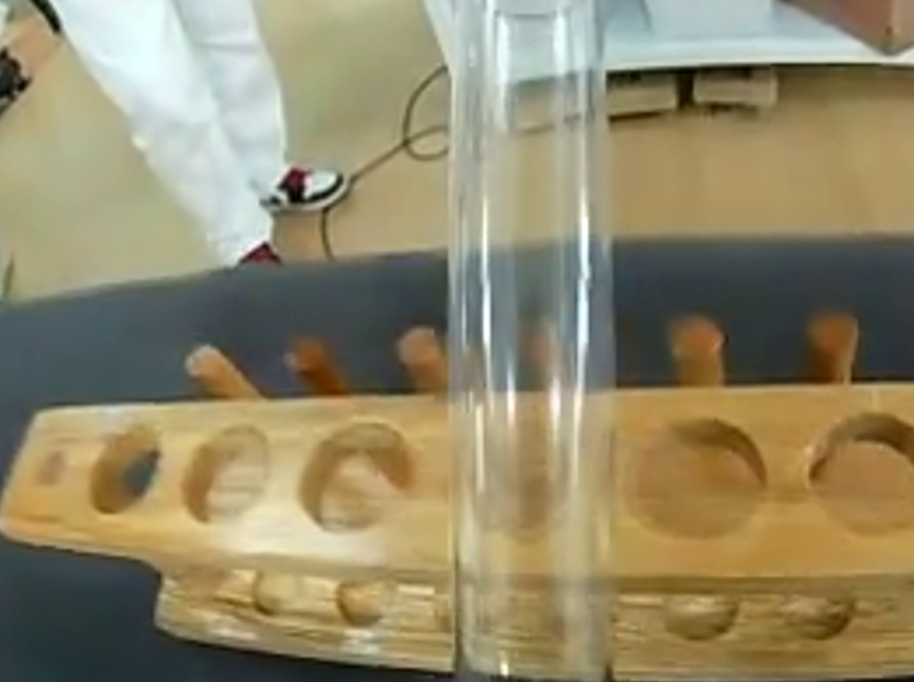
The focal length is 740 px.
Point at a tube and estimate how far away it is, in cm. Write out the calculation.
Location: (527, 201)
Edge pixels: (453, 561), (607, 561)
Size in pixels = 607 − 453 = 154 px
True size ≈ 2.0 cm
Distance = focal length × true size ÷ size in pixels = 740 × 2.0 ÷ 154 = 9.6 cm
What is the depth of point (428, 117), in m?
1.634
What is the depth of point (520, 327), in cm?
9.7
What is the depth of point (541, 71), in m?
0.101
